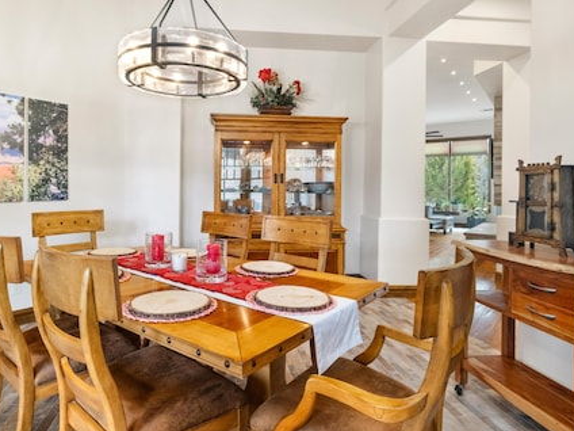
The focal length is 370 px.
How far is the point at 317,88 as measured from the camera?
168 inches

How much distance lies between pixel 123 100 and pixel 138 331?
298 cm

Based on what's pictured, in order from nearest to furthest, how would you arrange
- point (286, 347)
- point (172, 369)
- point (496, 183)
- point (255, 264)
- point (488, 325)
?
point (286, 347) → point (172, 369) → point (255, 264) → point (488, 325) → point (496, 183)

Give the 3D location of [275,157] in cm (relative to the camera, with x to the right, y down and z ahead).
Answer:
(-14, -60, 381)

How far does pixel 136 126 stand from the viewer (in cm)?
351

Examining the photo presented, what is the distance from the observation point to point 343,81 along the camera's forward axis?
4.32m

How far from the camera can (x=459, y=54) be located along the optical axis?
452 centimetres

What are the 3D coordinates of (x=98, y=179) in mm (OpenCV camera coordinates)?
(-1795, -340, 3284)

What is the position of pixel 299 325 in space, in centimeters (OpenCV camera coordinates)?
(3, 36, 122)

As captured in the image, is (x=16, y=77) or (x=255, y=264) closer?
(x=255, y=264)

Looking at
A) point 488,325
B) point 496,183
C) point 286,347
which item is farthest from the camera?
point 496,183

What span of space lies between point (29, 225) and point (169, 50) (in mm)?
2200

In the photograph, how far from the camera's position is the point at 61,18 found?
2928 mm

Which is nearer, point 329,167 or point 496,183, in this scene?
point 329,167

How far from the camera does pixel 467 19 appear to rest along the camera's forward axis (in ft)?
13.6

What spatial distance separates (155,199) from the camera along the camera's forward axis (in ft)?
11.9

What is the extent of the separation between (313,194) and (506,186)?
2.50 m

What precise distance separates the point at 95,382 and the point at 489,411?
81.2 inches

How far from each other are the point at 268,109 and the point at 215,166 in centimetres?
82

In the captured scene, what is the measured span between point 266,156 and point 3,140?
2349mm

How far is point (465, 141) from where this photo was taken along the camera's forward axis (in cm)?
1087

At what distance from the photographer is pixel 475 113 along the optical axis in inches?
384
